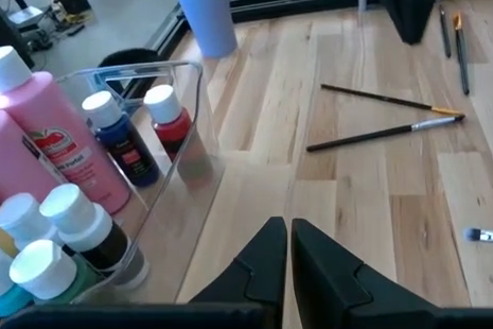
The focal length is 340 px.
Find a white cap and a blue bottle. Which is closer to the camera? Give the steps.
White cap: pixel (2, 66), depth ≈ 23.7 cm
Blue bottle: pixel (118, 135), depth ≈ 31.2 cm
Compare the depths: 23.7 < 31.2
Closer to the camera: white cap
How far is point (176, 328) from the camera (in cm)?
3.5
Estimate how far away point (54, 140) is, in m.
0.270
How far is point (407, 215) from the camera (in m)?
0.272
